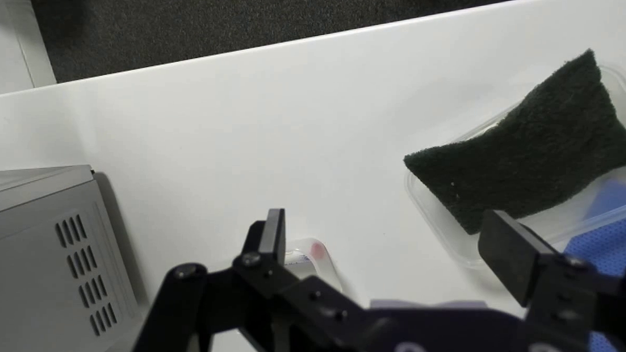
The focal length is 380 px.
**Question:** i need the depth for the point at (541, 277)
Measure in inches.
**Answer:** around 4.5 in

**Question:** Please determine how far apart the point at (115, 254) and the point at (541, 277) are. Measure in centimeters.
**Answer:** around 62.5 cm

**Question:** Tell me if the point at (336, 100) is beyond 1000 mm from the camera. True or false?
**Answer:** false

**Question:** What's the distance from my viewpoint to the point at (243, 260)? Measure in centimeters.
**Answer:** around 11.2 cm

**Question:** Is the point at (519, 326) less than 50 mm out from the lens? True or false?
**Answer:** false

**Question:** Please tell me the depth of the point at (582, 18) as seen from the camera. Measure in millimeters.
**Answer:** around 305 mm

